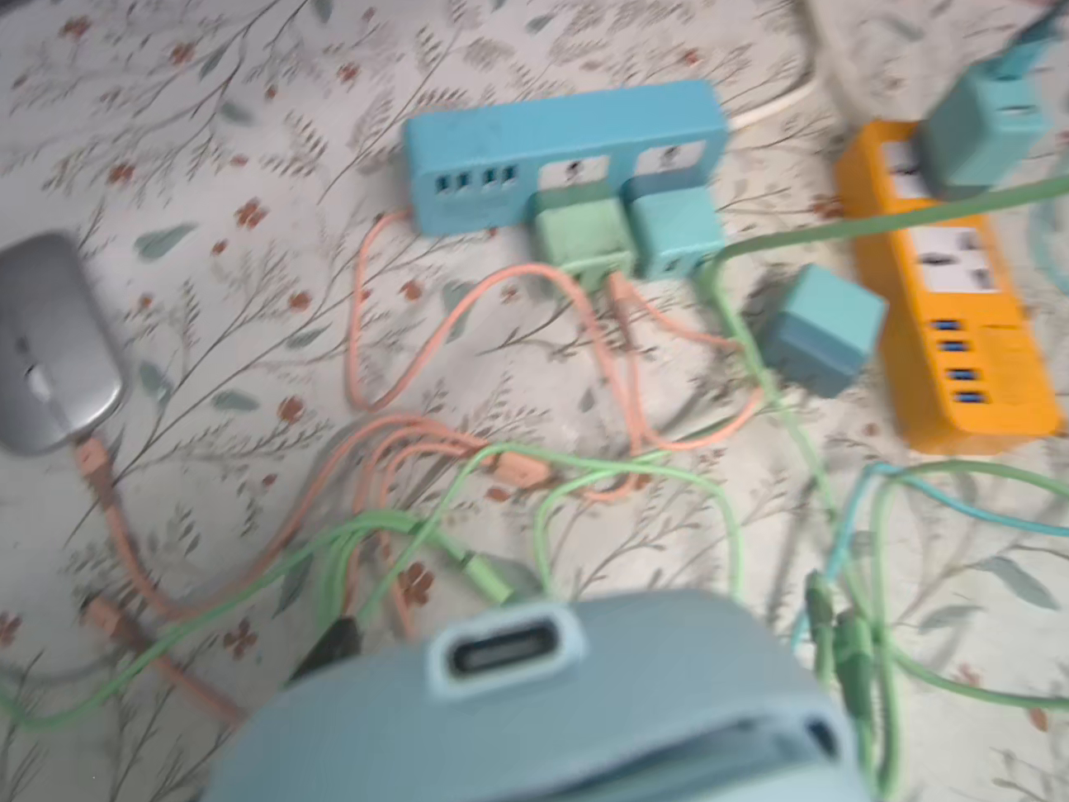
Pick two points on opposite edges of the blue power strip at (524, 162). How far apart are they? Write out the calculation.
Actual size ≈ 15.3 cm
Edge pixels: (410, 177), (727, 137)
Size in the image = √((727 − 410)² + (177 − 137)²) = 320 px
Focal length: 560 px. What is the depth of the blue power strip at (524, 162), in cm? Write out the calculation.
Distance from the camera = focal length × actual size ÷ size in the image = 560 × 15.3 ÷ 320 = 26.8 cm
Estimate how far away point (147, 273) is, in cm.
28.3
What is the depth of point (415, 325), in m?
0.273
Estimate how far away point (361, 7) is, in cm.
36.8
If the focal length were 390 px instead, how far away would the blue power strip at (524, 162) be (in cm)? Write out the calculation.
Distance from the camera = focal length × actual size ÷ size in the image = 390 × 15.3 ÷ 320 = 18.6 cm
